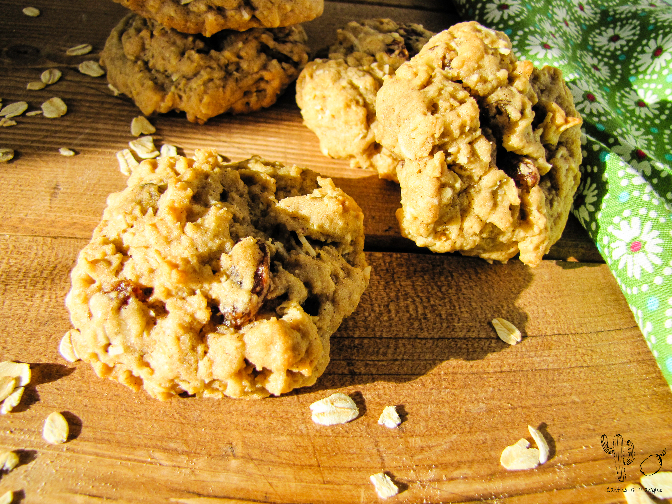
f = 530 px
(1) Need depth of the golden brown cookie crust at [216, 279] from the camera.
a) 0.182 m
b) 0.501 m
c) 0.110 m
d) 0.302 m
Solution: c)
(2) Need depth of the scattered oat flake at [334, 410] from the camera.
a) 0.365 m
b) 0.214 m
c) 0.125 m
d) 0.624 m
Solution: c)
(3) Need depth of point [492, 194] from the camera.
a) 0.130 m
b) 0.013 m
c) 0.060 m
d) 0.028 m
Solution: a)
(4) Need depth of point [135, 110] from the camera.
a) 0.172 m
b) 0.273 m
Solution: a)
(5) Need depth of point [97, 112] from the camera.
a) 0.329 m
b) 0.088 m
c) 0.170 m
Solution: c)
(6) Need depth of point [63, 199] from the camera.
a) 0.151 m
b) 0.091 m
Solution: a)
